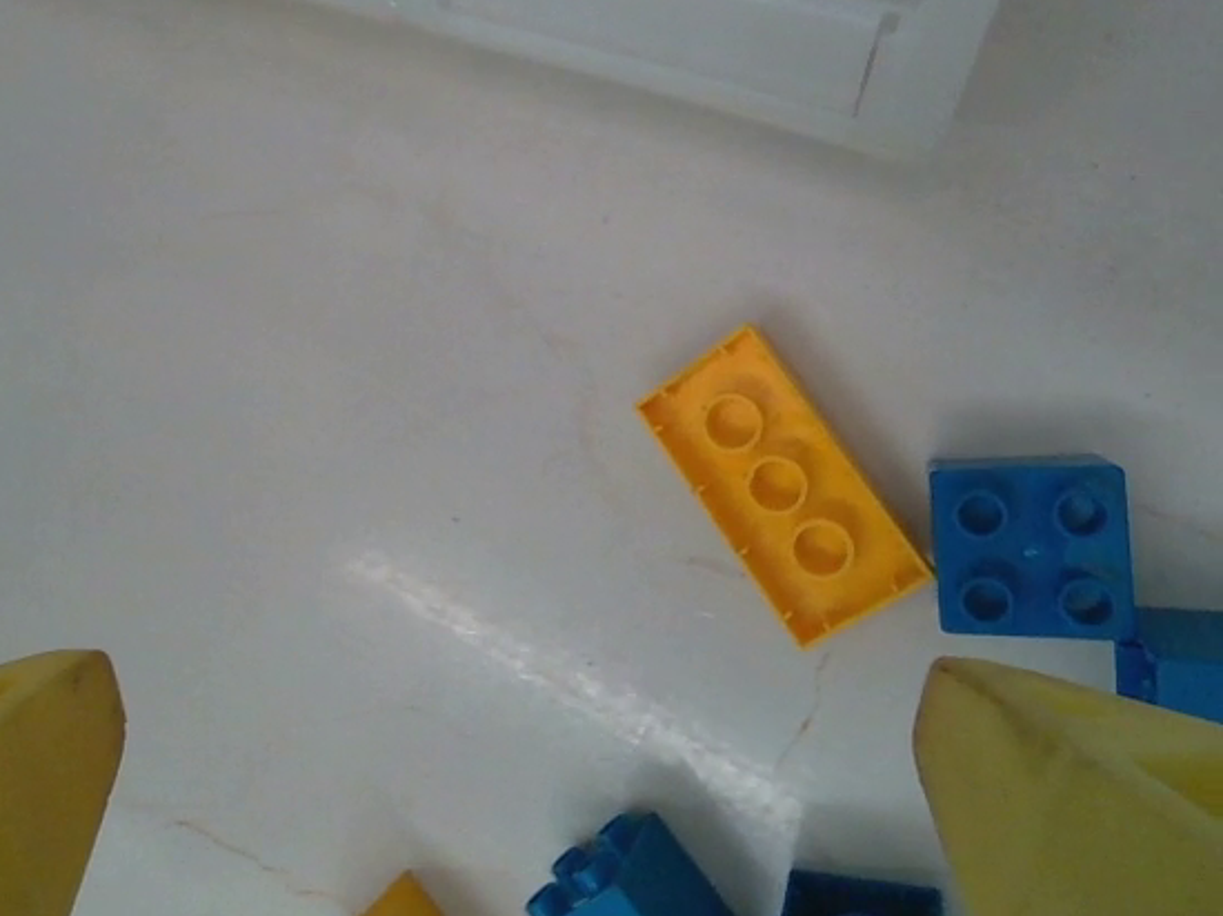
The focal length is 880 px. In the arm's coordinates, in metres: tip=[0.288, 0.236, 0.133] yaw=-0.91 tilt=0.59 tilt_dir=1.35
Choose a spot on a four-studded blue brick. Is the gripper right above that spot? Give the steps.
Four-studded blue brick: pixel (1170, 663)
Spot straight below the gripper: (708, 529)
Offset right in the picture ≈ 0.079 m
Offset up in the picture ≈ -0.013 m
Picture right, in the arm's axes = (cos(yaw), sin(yaw)) = (cos(-0.91), sin(-0.91)) = (0.614, -0.790)
Picture up, in the arm's axes = (-sin(yaw), cos(yaw)) = (0.790, 0.614)
Move = offset right · picture right + offset up · picture up = 0.079 · (0.614, -0.790) + (-0.013) · (0.790, 0.614) = (0.038, -0.070) m
Target = tip + move = (0.288, 0.236) + (0.038, -0.070) = (0.326, 0.166) m
Distance to move = √(0.038² + (-0.070)²) = 0.080 m
Lined up (within 0.02 m)? 0.080 ≥ 0.02, so no
